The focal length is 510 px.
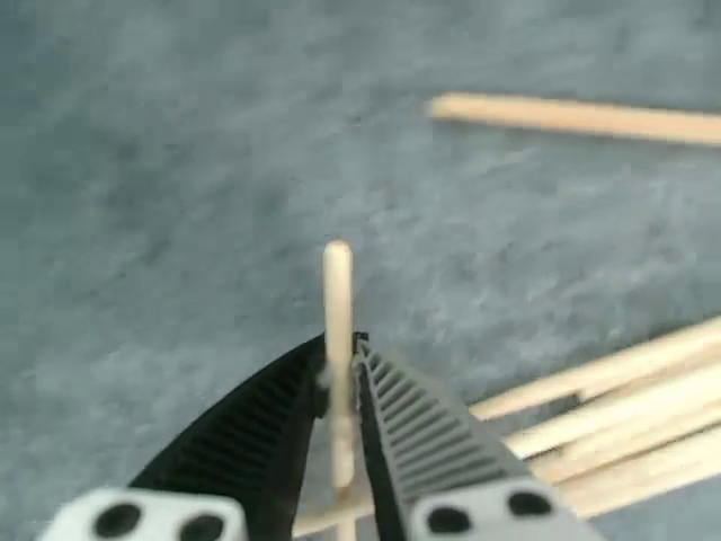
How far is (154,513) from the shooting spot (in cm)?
7.2

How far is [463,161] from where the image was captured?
0.439 ft

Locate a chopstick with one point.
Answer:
[336,282]

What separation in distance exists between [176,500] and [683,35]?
5.64 inches

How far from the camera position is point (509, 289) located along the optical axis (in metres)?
0.142

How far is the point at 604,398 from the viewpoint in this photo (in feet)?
0.447

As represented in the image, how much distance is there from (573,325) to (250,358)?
0.097m

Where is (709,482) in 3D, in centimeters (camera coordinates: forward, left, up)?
(14.1, -10.0, -6.1)

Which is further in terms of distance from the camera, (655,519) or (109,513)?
(655,519)

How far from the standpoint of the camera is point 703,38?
119mm

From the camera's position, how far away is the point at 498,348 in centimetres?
14.8

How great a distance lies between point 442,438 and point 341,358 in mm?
38

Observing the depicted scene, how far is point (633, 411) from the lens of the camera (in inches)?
5.22

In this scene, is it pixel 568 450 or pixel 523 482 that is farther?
pixel 568 450

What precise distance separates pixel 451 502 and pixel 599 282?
0.286 ft

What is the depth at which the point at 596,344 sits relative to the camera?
5.68 inches

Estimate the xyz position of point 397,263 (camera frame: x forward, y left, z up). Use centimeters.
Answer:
(14.5, -1.3, 0.0)
